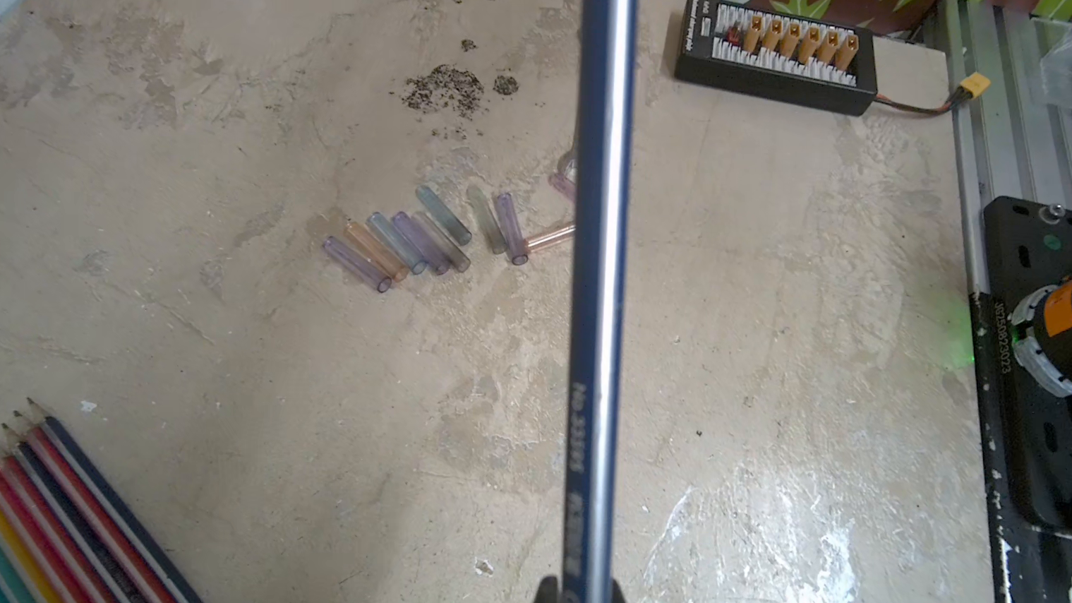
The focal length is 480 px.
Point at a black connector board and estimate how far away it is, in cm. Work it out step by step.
Location: (732, 39)
Edges: (681, 36), (875, 75)
Size in pixels = √((875 − 681)² + (75 − 36)²) = 198 px
True size ≈ 14.2 cm
Distance from the camera = focal length × true size ÷ size in pixels = 480 × 14.2 ÷ 198 = 34.4 cm
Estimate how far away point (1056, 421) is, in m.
0.261
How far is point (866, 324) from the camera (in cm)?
29.0
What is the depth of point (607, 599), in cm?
6.8
